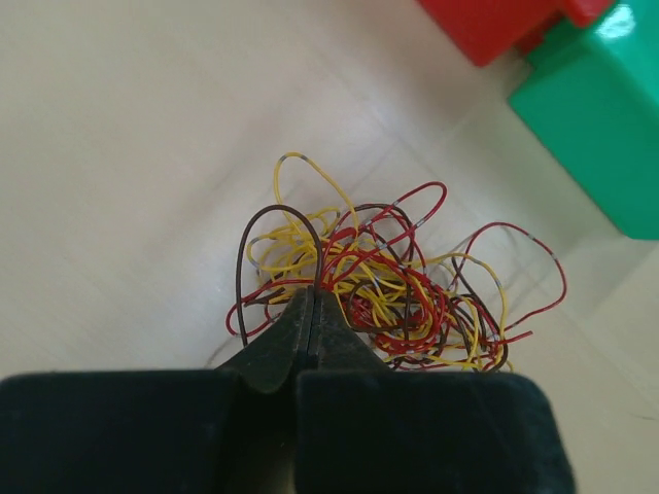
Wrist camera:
Of the point at (229, 166) and the red bin at pixel (494, 25), which is a longer way from the camera? -> The point at (229, 166)
How far is the point at (602, 313) away from the red bin at pixel (494, 25) in inches? -> 6 in
How far away from the viewer does the point at (602, 313) sit in inches? -> 9 in
Which of these two is further from the camera: the point at (542, 415), the point at (22, 159)? -> The point at (22, 159)
If you stretched a string from the point at (229, 166) straight to the point at (205, 326), how long would it be in inches? -> 3 in
So how far away from us is the point at (205, 326) in this picture in inches? -> 8 in
Where along the depth axis is the point at (387, 274), counting from the camera in inches? -> 8 in
